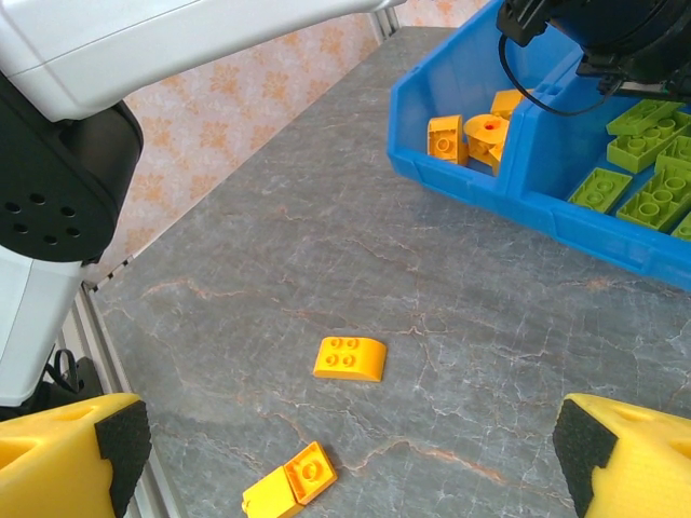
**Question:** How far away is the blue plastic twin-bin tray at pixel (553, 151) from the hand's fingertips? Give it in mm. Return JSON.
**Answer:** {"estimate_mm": 320}

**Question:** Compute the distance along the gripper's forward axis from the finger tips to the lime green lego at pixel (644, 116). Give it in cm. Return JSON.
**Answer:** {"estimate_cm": 32.5}

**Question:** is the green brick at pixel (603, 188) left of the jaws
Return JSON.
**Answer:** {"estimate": false}

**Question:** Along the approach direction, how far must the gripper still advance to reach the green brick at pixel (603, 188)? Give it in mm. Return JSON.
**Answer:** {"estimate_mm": 290}

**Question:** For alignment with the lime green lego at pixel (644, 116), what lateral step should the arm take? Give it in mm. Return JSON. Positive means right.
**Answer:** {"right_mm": 265}

